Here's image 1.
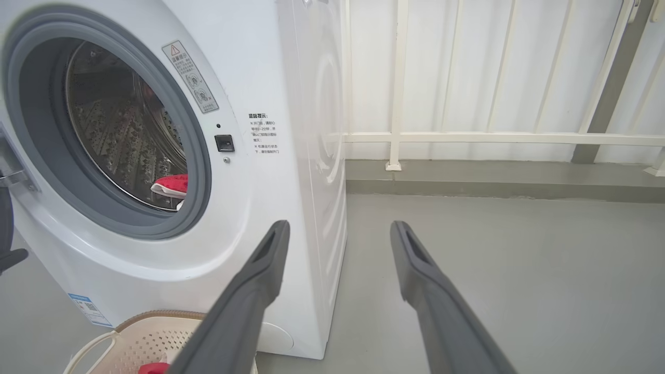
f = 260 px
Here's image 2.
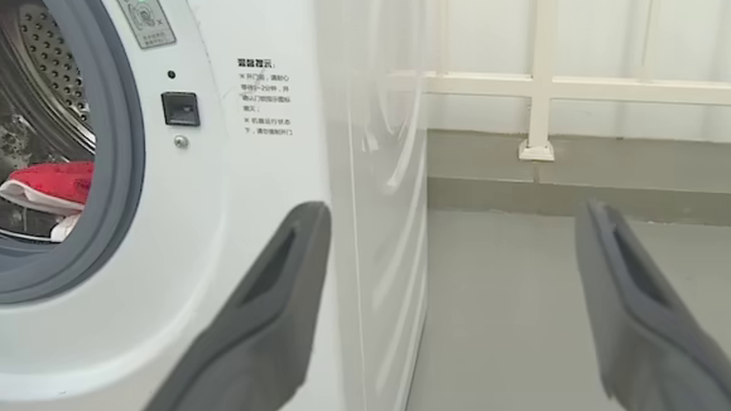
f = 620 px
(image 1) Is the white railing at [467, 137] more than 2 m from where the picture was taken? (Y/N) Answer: N
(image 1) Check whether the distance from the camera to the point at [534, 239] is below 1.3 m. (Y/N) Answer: Y
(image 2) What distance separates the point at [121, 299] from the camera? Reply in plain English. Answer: It's 0.48 m away.
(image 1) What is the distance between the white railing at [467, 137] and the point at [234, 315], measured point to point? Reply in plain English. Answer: Around 1.26 m.
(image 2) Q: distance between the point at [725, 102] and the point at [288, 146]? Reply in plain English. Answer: About 1.10 m, straight-line.
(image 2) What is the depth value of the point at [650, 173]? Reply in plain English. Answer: I'd estimate 1.19 m.
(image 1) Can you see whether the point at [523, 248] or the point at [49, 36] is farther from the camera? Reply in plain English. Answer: It's the point at [523, 248].
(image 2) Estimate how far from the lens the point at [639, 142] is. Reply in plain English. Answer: About 1.32 m.
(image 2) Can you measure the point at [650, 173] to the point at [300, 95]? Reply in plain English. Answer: Roughly 1.03 m in a straight line.
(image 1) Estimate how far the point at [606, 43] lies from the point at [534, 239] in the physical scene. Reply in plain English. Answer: About 0.88 m.
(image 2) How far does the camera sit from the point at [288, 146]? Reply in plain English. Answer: Approximately 0.37 m.
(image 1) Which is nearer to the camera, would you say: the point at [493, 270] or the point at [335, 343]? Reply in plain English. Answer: The point at [335, 343] is in front.
